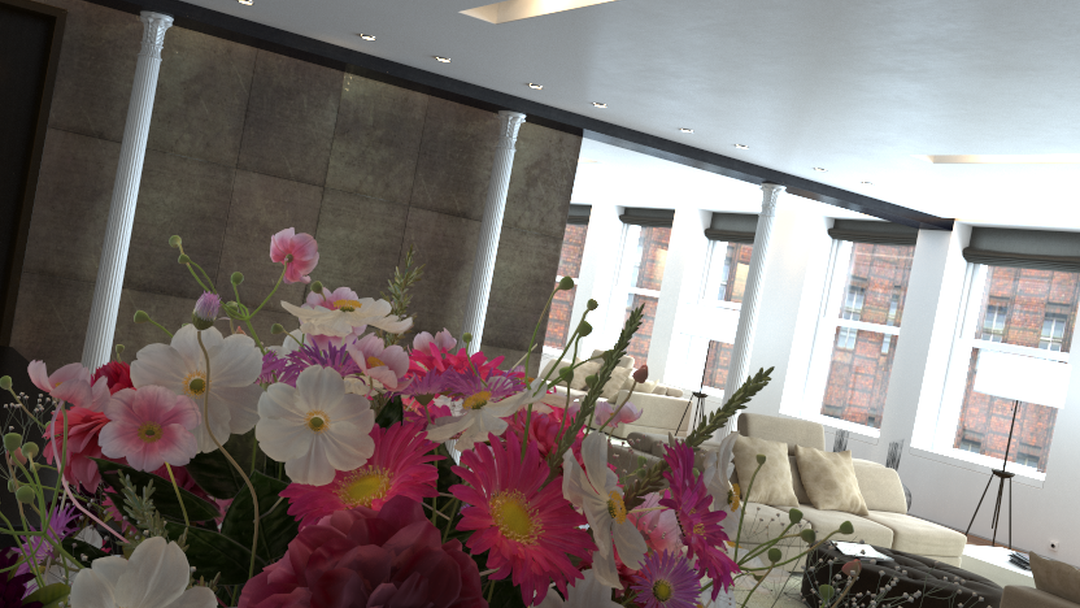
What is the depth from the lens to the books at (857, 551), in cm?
660.5
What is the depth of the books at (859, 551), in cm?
660.3
